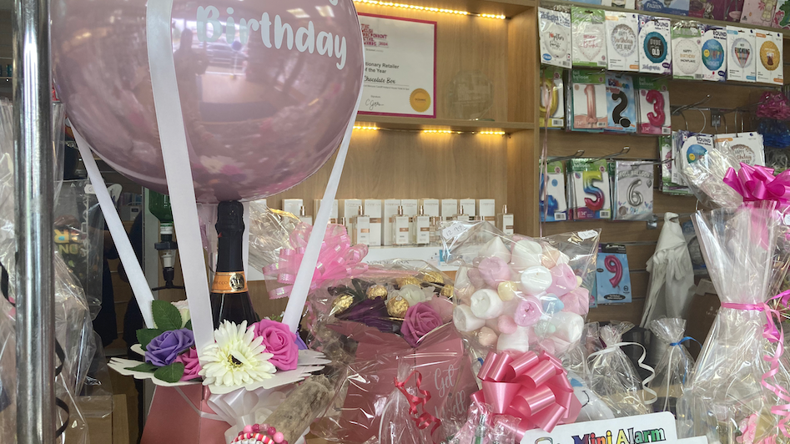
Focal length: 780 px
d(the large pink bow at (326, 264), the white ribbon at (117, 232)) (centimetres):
39
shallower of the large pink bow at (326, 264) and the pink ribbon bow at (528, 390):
pink ribbon bow
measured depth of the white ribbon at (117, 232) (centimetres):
94
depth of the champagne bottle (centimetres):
95
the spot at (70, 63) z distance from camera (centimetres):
84
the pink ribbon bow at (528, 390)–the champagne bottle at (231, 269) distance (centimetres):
38
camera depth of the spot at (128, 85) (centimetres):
82
